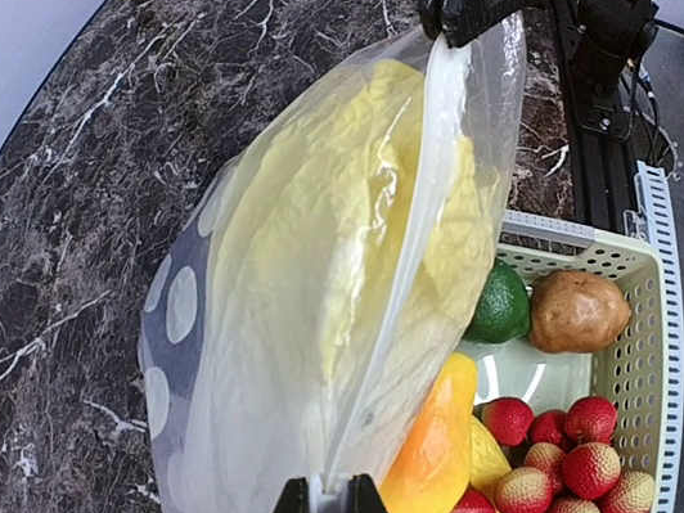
Quick sanity check: the zipper at column 418, row 207 more than 50 mm out from the camera? (Y/N)
Y.
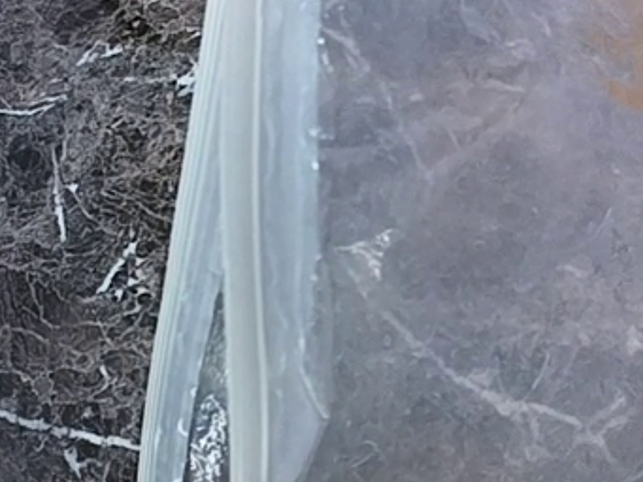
Quick sanity check: the point at column 53, row 467 more than 500 mm out from the camera? (Y/N)
N.
